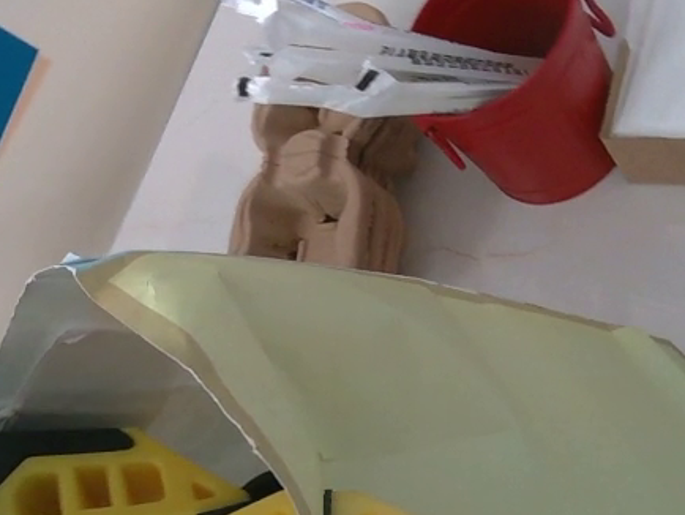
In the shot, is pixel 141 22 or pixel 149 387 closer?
pixel 149 387

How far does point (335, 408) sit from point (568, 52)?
25.3 centimetres

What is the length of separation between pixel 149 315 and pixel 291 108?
14.75 inches

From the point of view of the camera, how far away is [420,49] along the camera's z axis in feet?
1.015

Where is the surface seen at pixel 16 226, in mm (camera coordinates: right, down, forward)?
(-374, -35, 696)

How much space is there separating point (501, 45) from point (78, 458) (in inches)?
13.10

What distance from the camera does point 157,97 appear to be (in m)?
0.793

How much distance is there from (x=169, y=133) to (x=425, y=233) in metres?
0.381

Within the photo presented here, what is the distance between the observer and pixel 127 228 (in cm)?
69.3

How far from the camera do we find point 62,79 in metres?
0.702

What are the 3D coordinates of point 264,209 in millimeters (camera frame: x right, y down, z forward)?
(-54, -33, 429)

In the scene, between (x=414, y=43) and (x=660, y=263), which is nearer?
(x=414, y=43)

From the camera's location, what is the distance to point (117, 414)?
152 millimetres

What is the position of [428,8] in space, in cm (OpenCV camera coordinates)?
(4.7, -13.6, 35.2)

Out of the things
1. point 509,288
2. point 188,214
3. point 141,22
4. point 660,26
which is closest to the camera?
point 660,26

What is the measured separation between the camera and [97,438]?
14.9cm

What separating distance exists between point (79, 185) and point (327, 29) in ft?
1.828

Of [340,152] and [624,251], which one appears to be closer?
[624,251]

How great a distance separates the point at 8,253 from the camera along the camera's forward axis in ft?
2.284

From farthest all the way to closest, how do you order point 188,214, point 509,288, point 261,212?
point 188,214, point 261,212, point 509,288

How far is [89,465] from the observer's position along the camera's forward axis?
143 millimetres

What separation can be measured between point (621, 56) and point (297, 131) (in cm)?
21.1

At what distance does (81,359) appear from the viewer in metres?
0.130
